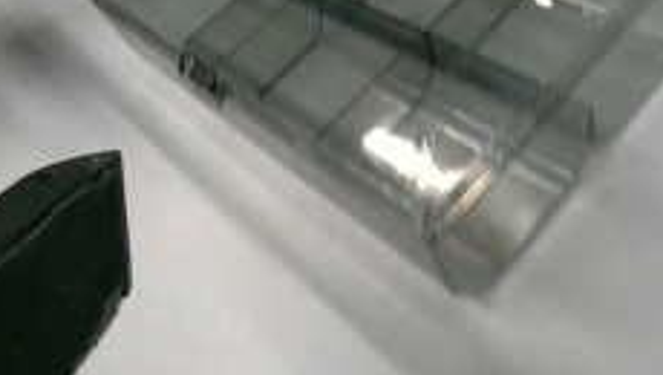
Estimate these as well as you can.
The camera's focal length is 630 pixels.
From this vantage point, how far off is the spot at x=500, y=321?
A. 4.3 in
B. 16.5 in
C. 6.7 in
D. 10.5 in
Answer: C
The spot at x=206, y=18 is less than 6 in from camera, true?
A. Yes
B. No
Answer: B
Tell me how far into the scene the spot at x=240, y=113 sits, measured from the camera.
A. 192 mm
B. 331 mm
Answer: A
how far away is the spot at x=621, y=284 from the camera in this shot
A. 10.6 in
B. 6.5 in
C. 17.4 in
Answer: B
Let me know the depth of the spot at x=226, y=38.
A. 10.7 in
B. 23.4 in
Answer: A
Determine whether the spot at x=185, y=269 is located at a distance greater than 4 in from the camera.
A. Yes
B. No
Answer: A
